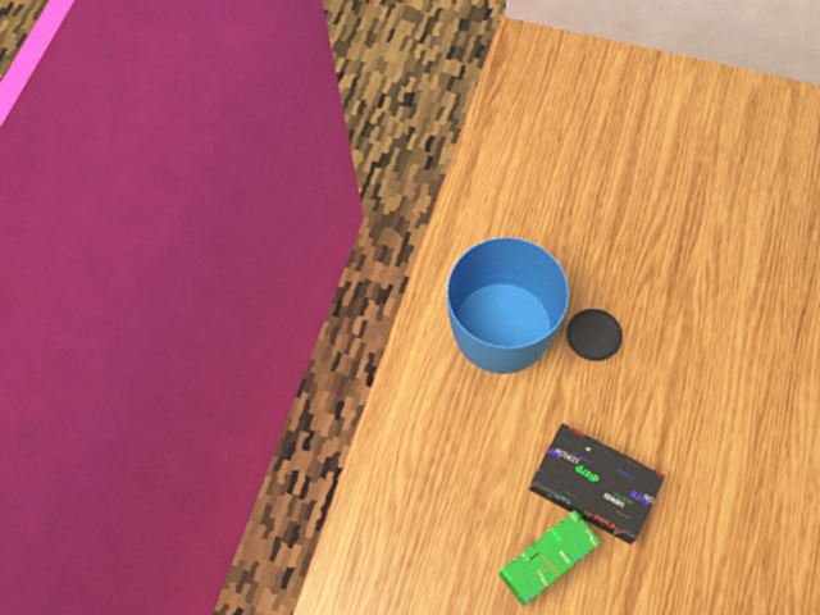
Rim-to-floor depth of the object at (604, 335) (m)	0.008
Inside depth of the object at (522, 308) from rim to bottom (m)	0.105
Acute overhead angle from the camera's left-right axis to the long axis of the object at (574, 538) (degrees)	37
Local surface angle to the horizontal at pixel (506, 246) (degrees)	89
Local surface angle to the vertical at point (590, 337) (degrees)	90
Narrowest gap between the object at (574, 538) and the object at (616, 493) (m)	0.006
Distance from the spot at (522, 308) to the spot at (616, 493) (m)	0.245
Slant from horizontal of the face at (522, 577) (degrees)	0
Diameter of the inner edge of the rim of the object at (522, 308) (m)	0.127
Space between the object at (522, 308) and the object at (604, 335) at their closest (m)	0.015
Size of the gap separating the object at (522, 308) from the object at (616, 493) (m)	0.075
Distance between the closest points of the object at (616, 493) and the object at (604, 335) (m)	0.087
